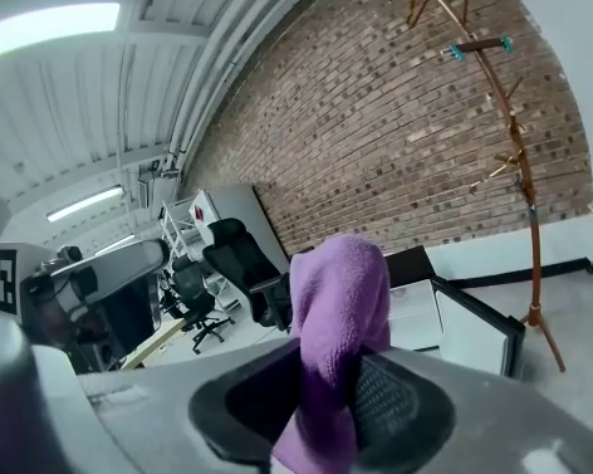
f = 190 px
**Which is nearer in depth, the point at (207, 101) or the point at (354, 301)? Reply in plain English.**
The point at (354, 301) is the nearer one.

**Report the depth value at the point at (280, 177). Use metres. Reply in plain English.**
1.74 m.

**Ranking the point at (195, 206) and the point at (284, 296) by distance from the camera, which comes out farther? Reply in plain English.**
The point at (195, 206) lies farther out.

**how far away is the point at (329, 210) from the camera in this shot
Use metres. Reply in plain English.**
The depth is 1.54 m.

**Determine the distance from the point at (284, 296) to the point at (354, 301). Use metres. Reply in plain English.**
About 1.14 m.

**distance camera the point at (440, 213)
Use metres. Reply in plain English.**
The camera is 0.98 m from the point at (440, 213).

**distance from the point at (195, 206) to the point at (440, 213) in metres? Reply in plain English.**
They're about 2.05 m apart.

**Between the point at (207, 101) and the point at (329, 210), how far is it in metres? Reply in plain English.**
Straight line: 1.74 m.

